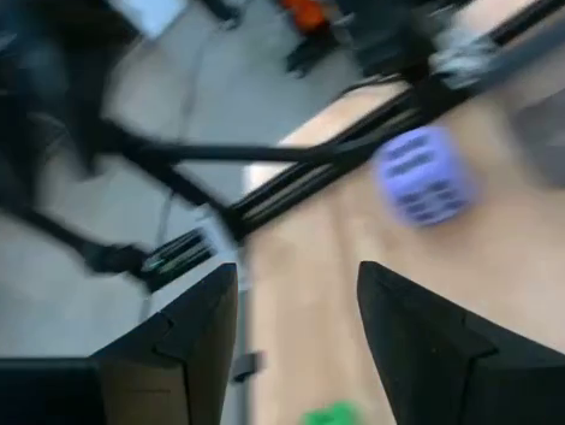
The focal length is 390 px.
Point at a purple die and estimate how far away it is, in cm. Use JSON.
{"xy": [424, 173], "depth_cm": 39.2}
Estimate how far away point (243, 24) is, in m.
4.079
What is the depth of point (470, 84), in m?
0.492
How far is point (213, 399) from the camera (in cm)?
7.6
